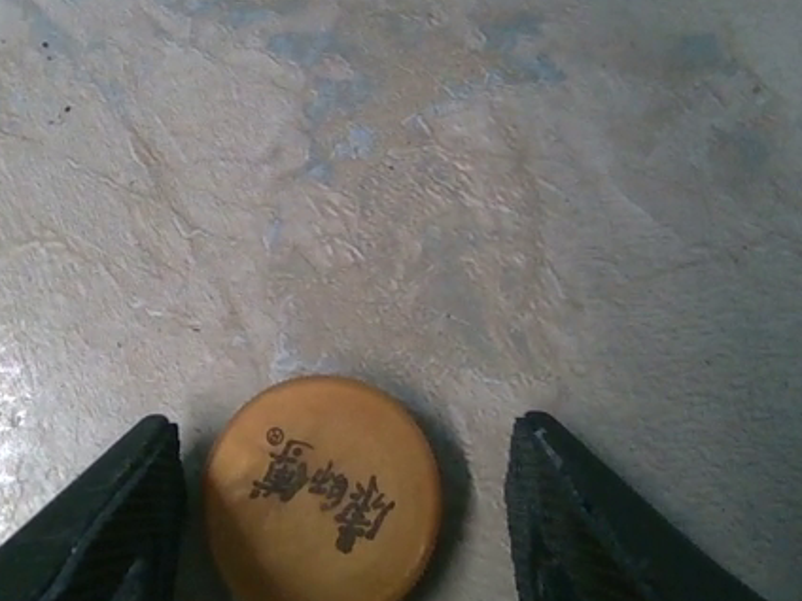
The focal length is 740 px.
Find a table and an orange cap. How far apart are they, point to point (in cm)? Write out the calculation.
Table: pixel (524, 36), depth ≈ 12.6 cm
Orange cap: pixel (322, 505), depth ≈ 8.8 cm
Gap across the image ≈ 7.2 cm
Depth gap = 12.6 − 8.8 = 3.8 cm
Distance = √(gap across the image² + depth gap²) = √(7.2² + 3.8²) = 8.1 cm
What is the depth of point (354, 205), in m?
0.114
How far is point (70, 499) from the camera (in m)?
0.069
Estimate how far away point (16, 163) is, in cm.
11.9
